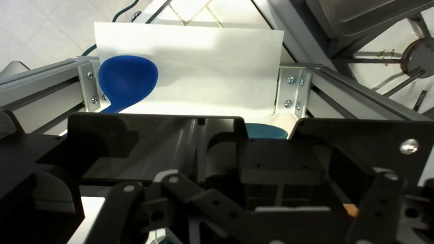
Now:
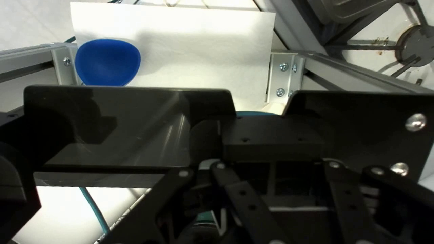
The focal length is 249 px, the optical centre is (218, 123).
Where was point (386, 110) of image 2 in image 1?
[381, 136]
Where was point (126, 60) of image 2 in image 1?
[145, 75]
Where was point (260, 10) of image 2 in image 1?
[270, 27]
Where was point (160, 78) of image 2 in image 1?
[175, 90]
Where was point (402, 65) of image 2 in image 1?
[407, 77]
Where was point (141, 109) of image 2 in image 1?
[166, 133]
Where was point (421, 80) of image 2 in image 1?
[426, 91]
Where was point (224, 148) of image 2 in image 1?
[241, 172]
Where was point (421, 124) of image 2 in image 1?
[414, 148]
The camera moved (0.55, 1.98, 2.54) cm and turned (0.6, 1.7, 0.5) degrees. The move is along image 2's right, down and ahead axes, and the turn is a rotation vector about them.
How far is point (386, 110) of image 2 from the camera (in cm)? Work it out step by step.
Same point in image 1: (381, 136)
Lens distortion: small
Without the rotation = (381, 136) rotated by (-0.6, -1.7, -0.5) degrees = (371, 137)
Disparity in y = 137 - 110 = 27 px
Pixels from centre = 137 - 123 = 14 px
Depth = (focal length · move down - pixels from centre · move ahead) / disparity = (249 · 1.98 - 14 · 2.54) / 27 = (493.02 - 35.56) / 27 = 457.46 / 27 = 16.9 cm
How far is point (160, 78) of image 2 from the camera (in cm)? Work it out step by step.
Same point in image 1: (175, 90)
Lens distortion: small
Without the rotation = (175, 90) rotated by (-0.6, -1.7, -0.5) degrees = (167, 93)
Disparity in y = 93 - 78 = 15 px
Pixels from centre = 93 - 123 = -30 px
Depth = (focal length · move down - pixels from centre · move ahead) / disparity = (249 · 1.98 - (-30) · 2.54) / 15 = (493.02 - (-76.2)) / 15 = 569.22 / 15 = 37.9 cm
